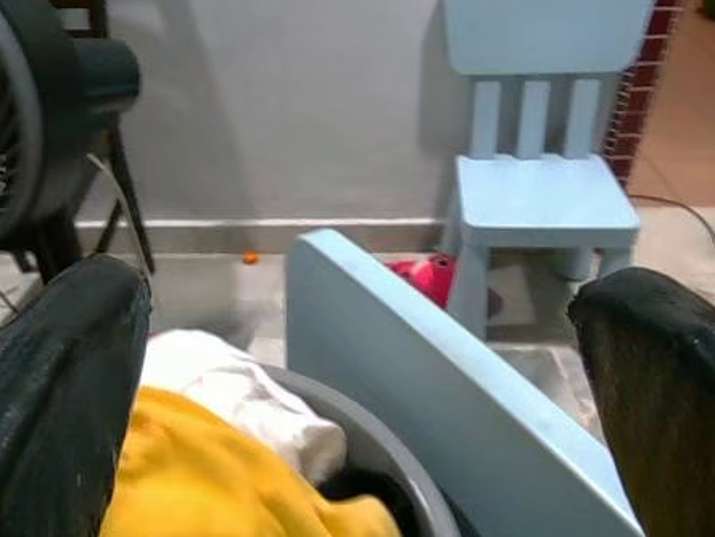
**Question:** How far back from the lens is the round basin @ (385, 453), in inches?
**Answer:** 16.2 inches

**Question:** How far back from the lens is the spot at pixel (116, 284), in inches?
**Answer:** 3.4 inches

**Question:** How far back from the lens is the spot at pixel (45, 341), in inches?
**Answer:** 2.7 inches

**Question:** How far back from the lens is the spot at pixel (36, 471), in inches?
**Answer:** 2.4 inches

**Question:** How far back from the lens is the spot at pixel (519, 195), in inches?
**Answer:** 48.2 inches

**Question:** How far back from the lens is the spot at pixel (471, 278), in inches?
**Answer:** 47.5 inches

